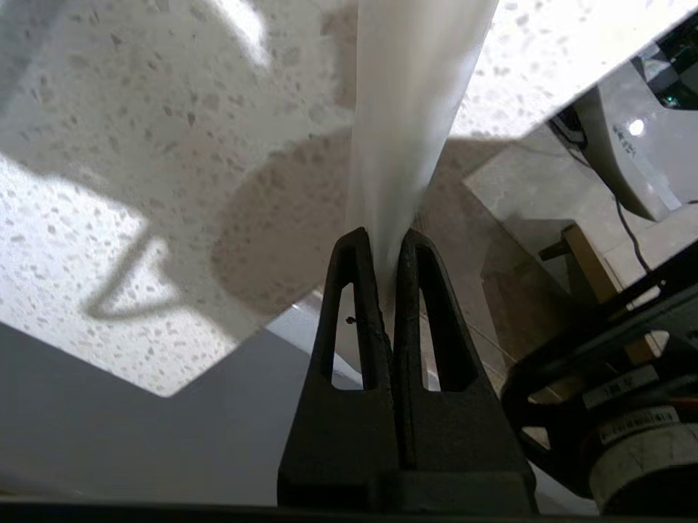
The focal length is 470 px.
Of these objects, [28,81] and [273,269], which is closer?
[28,81]

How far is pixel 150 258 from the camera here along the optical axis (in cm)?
18.4

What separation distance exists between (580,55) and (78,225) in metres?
0.176

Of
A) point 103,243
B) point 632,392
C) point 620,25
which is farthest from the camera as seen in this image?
point 632,392

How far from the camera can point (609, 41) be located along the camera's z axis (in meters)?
0.132

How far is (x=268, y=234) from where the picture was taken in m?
0.178

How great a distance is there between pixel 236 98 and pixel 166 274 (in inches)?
3.25

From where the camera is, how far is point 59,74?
13.6cm

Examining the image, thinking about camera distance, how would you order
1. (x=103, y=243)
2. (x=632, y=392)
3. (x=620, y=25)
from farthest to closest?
(x=632, y=392)
(x=103, y=243)
(x=620, y=25)

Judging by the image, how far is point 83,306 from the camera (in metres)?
0.202

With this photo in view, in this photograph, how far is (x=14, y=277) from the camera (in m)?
0.190

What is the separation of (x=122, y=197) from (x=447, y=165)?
0.370 ft

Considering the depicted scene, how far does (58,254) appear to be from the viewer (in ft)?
0.598

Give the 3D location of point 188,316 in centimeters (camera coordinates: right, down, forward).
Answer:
(-7.1, 2.4, 20.7)

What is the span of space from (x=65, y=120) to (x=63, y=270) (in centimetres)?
6.9

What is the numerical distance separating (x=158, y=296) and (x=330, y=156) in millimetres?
99

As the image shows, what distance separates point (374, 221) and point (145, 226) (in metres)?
0.096

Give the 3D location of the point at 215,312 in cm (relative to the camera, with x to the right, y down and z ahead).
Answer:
(-5.8, 2.2, 20.5)

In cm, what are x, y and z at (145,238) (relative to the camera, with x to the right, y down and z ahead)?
(-7.7, -0.9, 17.8)

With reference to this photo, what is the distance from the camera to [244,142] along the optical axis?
0.501 feet

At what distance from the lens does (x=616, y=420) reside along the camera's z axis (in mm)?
252

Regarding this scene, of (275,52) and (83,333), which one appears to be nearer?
(275,52)

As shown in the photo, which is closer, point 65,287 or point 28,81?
point 28,81
